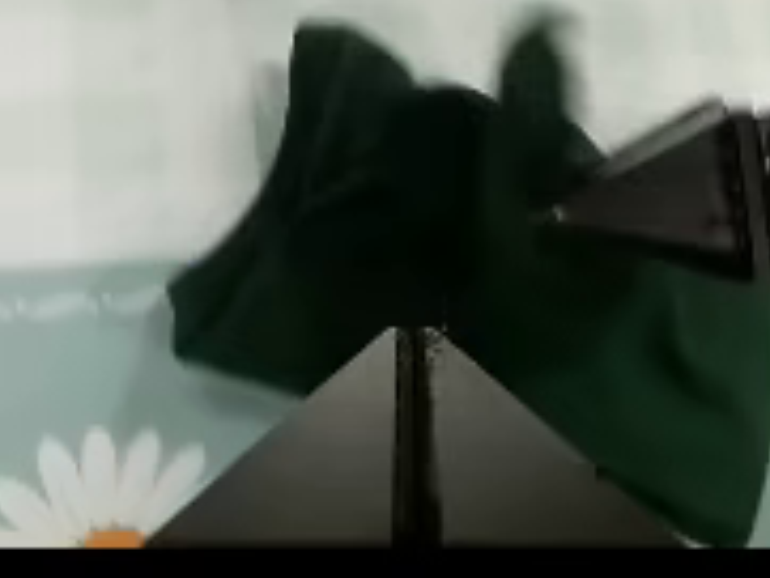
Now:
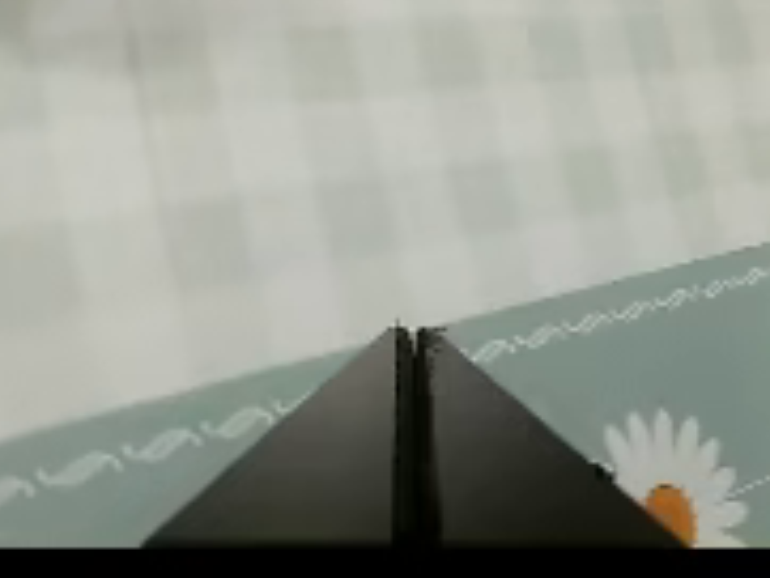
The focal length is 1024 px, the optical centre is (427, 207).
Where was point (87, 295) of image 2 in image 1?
[169, 164]
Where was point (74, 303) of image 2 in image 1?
[157, 169]
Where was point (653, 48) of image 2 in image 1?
[714, 26]
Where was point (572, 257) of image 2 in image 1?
hidden
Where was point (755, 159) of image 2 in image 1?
out of view
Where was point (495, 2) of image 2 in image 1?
out of view
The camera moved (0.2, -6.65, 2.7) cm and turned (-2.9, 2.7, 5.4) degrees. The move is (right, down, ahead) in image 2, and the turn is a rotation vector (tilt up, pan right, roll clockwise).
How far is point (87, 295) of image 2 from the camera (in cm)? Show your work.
In image 1: (169, 164)
Lens distortion: small
With the camera's turn undone = (169, 164) rotated by (2.9, -2.7, -5.4) degrees = (111, 138)
Parallax in y = 138 − 295 = -157 px
Pixels from centre = 138 − 207 = -69 px
Depth = (focal length × move down − pixels from centre × move ahead) ÷ parallax = (1024 × (-6.65) − (-69) × 2.7) ÷ (-157) = (-6809.6 − (-186.3)) ÷ (-157) = -6623.3 ÷ (-157) = 42.2 cm
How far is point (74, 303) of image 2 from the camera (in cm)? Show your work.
In image 1: (157, 169)
Lens distortion: small
With the camera's turn undone = (157, 169) rotated by (2.9, -2.7, -5.4) degrees = (99, 144)
Parallax in y = 144 − 303 = -159 px
Pixels from centre = 144 − 207 = -63 px
Depth = (focal length × move down − pixels from centre × move ahead) ÷ parallax = (1024 × (-6.65) − (-63) × 2.7) ÷ (-159) = (-6809.6 − (-170.1)) ÷ (-159) = -6639.5 ÷ (-159) = 41.8 cm
